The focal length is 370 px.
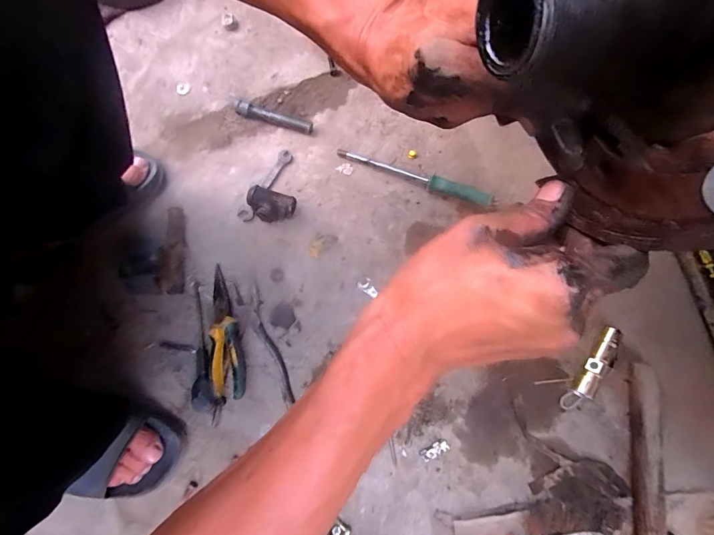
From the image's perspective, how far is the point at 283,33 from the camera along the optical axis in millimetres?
628

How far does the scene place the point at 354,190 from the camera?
0.587 metres

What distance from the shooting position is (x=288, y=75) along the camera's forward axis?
0.652 meters

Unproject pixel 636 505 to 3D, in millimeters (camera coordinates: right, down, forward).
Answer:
(342, 292, 457)

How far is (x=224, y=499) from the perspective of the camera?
0.614ft

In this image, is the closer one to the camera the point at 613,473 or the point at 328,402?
the point at 328,402

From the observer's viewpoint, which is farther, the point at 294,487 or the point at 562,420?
the point at 562,420

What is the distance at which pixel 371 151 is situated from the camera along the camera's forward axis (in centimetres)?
60.6

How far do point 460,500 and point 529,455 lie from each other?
0.108 metres

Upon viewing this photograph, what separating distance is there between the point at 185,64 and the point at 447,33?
59.9 cm

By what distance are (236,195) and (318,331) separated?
0.250 metres

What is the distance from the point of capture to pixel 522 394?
0.510m

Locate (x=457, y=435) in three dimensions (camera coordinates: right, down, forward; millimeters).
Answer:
(132, 222, 493)

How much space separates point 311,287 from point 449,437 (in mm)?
278

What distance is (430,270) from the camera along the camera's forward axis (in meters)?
0.196

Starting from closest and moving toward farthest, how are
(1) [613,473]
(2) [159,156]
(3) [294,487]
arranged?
(3) [294,487] < (1) [613,473] < (2) [159,156]

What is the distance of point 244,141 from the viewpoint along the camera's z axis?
618 mm

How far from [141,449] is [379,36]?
0.527m

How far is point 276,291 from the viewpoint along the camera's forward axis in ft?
1.800

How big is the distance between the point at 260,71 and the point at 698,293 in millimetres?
757

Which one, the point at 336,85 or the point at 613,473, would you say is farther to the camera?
the point at 336,85

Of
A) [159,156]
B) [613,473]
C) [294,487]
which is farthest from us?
[159,156]

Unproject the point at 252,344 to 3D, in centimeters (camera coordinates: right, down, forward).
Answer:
(-14.6, 10.8, 52.3)
